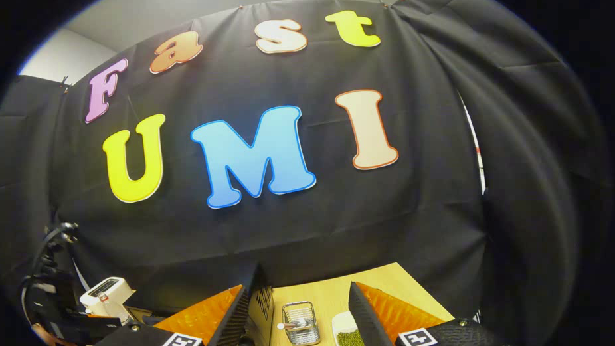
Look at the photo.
<question>Estimate the distance that separates the surface at (310, 293) and the metal basket at (302, 323). Tell me briefly.</question>
<answer>That's roughly 0.176 meters.</answer>
<question>Please tell me the depth of the metal basket at (302, 323) as seen from the camera. Tell me briefly.</question>
<answer>Close to 0.365 meters.</answer>
<question>Looking at this photo, what's the depth of the surface at (310, 293)? Tell me briefly.</question>
<answer>Close to 0.537 meters.</answer>
<question>Find the distance between the surface at (161, 290) and the camera. Tell me briefly.</question>
<answer>The surface at (161, 290) sits about 0.337 meters away.</answer>
